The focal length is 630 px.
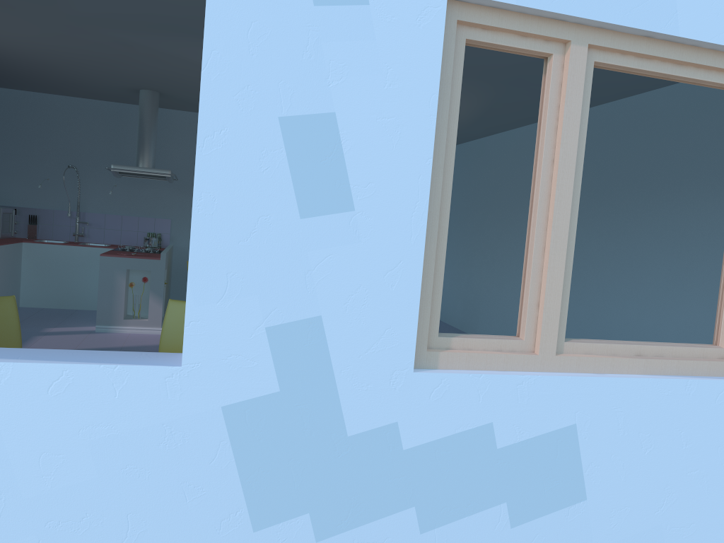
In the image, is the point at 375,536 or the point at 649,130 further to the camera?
the point at 649,130

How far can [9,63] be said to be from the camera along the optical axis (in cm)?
607

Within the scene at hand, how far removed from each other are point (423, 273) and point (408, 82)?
0.64 meters

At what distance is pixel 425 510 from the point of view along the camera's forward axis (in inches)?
86.0

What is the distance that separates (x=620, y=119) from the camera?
5.37m

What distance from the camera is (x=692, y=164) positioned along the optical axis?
4.47 metres

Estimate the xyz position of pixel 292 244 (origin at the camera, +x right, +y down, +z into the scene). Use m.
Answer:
(-0.22, -0.08, 1.99)

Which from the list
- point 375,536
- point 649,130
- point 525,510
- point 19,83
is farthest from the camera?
point 19,83

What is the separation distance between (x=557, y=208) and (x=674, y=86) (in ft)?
10.7

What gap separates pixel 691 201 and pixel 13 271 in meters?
6.53

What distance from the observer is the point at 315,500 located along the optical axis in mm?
2080

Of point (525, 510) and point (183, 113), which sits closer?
point (525, 510)

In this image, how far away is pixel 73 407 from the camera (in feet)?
6.11

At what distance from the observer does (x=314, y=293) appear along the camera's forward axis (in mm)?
2020

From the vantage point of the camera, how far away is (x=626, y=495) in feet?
7.85

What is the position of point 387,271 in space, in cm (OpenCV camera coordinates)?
(8, 0, 208)

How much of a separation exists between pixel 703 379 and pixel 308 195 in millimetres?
1701

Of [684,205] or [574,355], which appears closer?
[574,355]

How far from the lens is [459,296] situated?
27.3 feet

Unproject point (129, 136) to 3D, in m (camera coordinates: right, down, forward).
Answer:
(-2.89, -1.67, 7.79)

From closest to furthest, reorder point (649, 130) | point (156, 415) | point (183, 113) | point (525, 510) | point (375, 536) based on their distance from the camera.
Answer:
point (156, 415) < point (375, 536) < point (525, 510) < point (649, 130) < point (183, 113)

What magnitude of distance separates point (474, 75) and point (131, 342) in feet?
12.4

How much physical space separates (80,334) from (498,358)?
15.5ft
